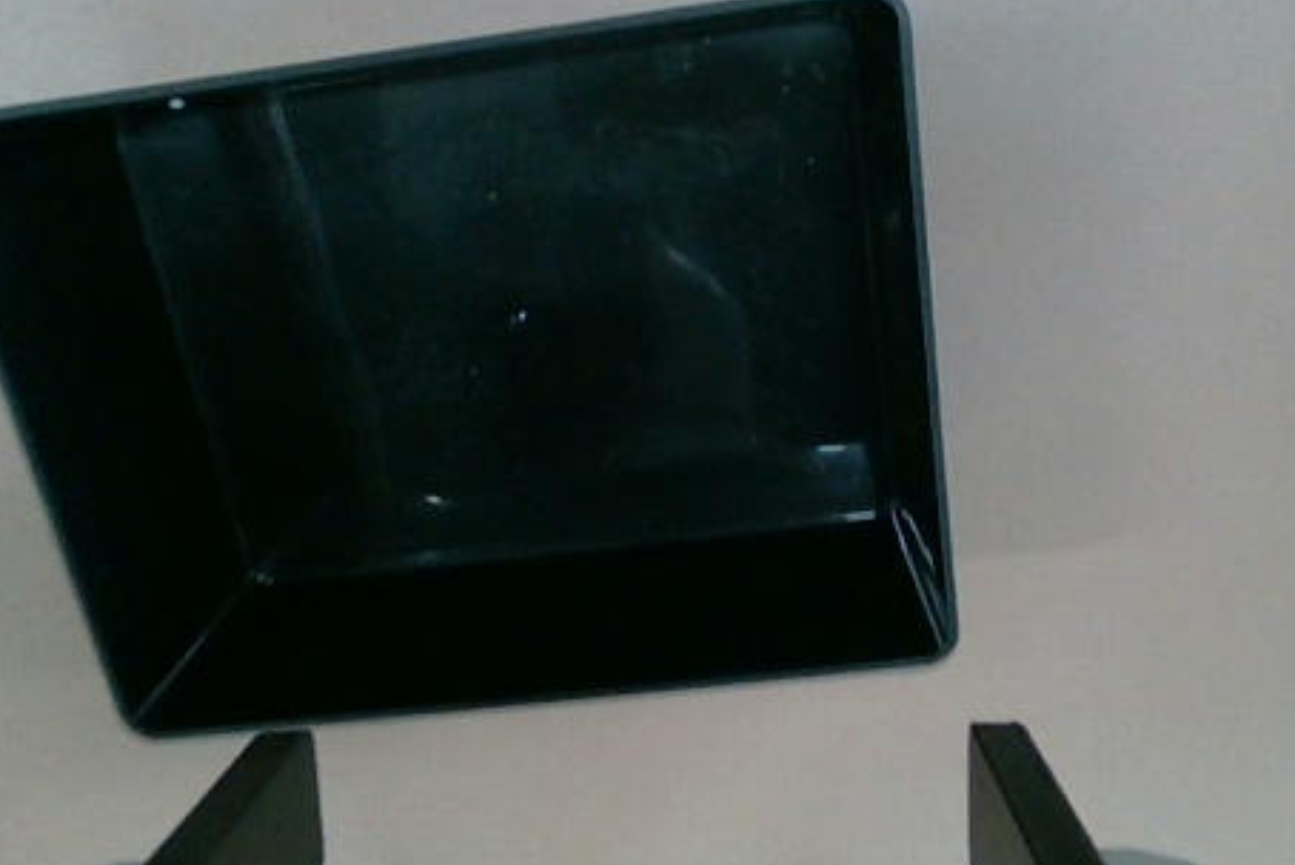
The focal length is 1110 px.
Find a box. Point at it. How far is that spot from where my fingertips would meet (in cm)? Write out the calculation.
Where the fingertips would meet: pixel (644, 743), depth ≈ 16.4 cm
Box: pixel (925, 481), depth ≈ 41.4 cm
Forward = object depth − fingertip depth = 41.4 − 16.4 = 25.0 cm
Right of the fingertips ≈ 8.9 cm
Down from the fingertips ≈ -0.7 cm
Total distance = √(forward² + right² + down²) = √(25.0² + 8.9² + (-0.7)²) = 26.5 cm
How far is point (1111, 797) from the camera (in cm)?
54.6
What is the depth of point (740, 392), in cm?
48.3
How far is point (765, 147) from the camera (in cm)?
44.7
